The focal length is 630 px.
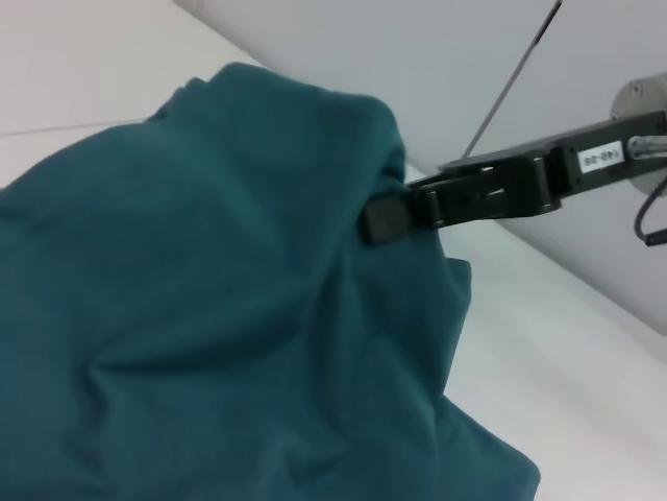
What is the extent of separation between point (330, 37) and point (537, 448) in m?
0.528

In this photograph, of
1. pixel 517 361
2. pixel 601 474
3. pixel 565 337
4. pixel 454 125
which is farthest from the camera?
pixel 454 125

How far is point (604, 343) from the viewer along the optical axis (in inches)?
22.14

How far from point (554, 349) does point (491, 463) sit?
8.02 inches

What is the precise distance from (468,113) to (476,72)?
43 mm

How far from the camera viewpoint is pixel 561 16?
62.9cm

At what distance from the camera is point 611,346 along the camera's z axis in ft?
1.850

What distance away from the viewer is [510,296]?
0.552 metres

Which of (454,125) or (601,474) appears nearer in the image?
(601,474)

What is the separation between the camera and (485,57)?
2.204 ft

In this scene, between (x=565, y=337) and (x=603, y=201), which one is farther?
(x=603, y=201)

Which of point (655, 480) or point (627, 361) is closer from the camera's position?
point (655, 480)

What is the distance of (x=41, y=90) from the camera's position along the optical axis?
0.467 meters

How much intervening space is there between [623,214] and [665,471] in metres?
0.299

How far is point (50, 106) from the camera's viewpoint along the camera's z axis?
45.3 cm

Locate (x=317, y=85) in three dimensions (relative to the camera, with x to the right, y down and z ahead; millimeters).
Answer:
(-12, -205, 769)

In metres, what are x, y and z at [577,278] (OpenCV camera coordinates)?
(0.264, 0.025, 0.674)

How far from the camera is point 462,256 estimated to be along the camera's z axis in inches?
22.71

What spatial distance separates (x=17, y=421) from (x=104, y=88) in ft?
1.169

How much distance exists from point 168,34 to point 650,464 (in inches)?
23.96

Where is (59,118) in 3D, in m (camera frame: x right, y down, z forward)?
(-0.186, -0.095, 0.446)

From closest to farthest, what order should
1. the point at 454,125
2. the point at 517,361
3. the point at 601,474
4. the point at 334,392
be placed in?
the point at 334,392
the point at 601,474
the point at 517,361
the point at 454,125

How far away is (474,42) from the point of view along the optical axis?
2.204 ft
